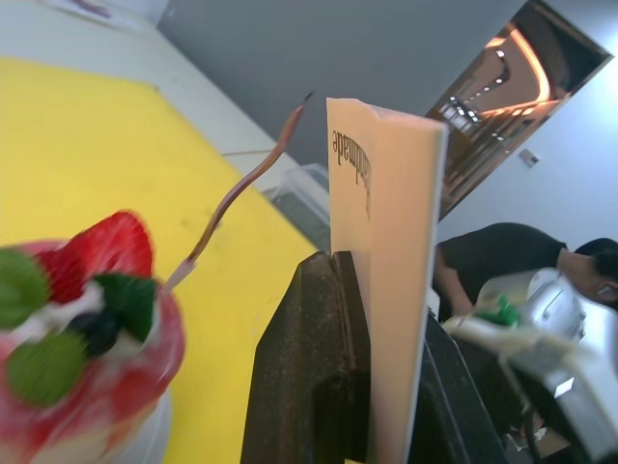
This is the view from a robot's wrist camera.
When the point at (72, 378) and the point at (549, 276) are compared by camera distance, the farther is the point at (549, 276).
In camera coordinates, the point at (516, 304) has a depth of 24.2cm.
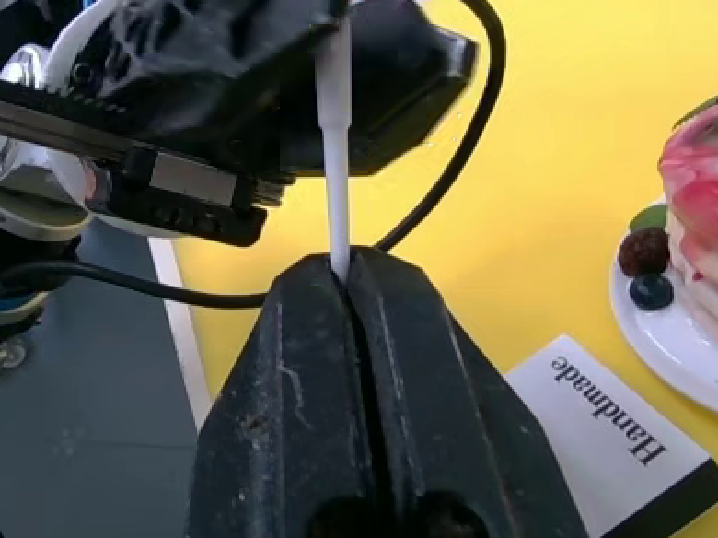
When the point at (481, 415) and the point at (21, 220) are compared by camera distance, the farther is the point at (21, 220).
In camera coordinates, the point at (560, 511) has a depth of 6.5cm.
